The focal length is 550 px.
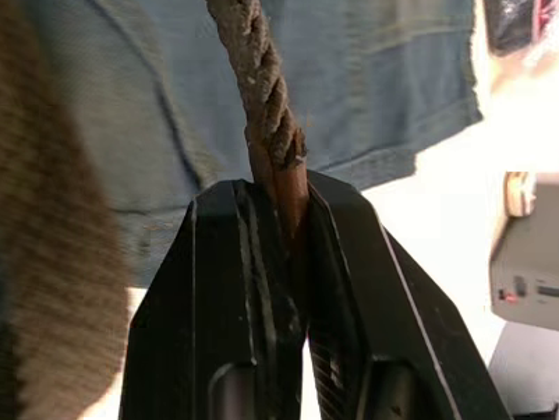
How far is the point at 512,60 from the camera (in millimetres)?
610

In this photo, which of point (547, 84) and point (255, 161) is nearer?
point (255, 161)

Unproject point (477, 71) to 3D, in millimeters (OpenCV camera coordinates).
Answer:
(191, -135, 545)

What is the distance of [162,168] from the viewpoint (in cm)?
19.8

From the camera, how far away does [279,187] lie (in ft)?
0.258

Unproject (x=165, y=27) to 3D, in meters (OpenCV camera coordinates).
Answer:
(-0.041, -0.066, 0.192)

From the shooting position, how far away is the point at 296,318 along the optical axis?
0.220 ft

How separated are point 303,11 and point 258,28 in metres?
0.209

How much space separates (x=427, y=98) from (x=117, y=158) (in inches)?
11.71

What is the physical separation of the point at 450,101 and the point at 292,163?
405 mm

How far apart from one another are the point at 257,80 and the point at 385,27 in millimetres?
295

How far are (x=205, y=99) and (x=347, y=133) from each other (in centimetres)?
12.3

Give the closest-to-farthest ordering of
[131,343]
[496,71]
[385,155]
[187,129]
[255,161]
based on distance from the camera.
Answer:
[131,343] < [255,161] < [187,129] < [385,155] < [496,71]

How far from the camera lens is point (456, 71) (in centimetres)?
44.9

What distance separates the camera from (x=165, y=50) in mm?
193

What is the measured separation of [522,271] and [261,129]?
1.871 ft

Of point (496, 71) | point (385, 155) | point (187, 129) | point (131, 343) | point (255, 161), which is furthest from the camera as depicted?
point (496, 71)

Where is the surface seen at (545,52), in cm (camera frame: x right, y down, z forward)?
(29.1, -17.4, 62.3)

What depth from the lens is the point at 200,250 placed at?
0.225ft

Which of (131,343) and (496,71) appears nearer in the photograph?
(131,343)

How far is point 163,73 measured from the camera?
7.62 inches

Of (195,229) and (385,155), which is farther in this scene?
(385,155)

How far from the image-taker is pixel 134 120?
18.4cm
